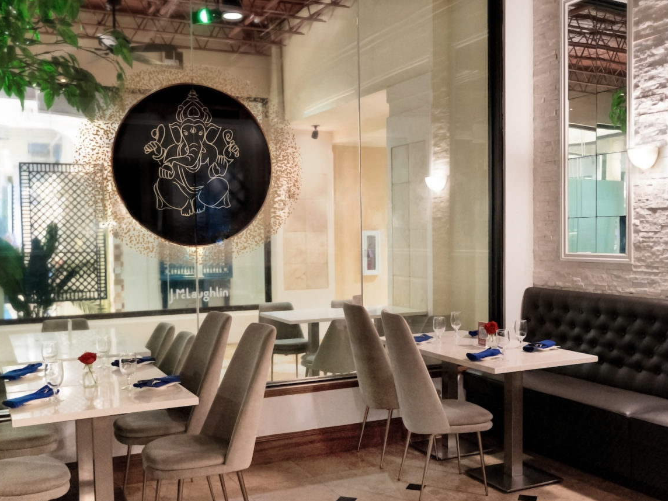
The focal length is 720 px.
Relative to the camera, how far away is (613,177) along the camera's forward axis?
4660mm

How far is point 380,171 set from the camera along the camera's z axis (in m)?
4.95

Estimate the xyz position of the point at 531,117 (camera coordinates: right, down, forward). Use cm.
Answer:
(149, -101, 541)

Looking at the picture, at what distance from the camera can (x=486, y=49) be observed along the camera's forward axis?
5376 mm

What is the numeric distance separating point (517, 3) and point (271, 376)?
3.27 m

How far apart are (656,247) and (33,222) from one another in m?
3.69

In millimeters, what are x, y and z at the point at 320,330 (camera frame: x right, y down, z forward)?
(-87, 538, 4808)

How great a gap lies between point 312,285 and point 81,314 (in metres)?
1.44

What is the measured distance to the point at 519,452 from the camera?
4.08m

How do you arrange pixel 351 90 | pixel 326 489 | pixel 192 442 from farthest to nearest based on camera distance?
pixel 351 90 → pixel 326 489 → pixel 192 442

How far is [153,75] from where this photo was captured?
14.4 ft

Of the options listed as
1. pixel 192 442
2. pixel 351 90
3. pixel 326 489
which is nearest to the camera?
pixel 192 442

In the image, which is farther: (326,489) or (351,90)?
(351,90)

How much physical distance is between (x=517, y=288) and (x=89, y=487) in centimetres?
324

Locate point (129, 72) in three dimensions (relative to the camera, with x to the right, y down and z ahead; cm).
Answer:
(-121, -105, 432)

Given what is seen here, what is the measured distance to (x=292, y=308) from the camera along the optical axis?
15.4 ft

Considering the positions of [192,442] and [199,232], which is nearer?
[192,442]

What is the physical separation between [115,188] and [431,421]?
2.26 m

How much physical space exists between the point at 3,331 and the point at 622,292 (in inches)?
148

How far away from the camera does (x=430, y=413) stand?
12.4 feet

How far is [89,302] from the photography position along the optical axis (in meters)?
4.24

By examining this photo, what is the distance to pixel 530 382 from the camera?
4.58m

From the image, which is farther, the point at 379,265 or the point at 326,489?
the point at 379,265
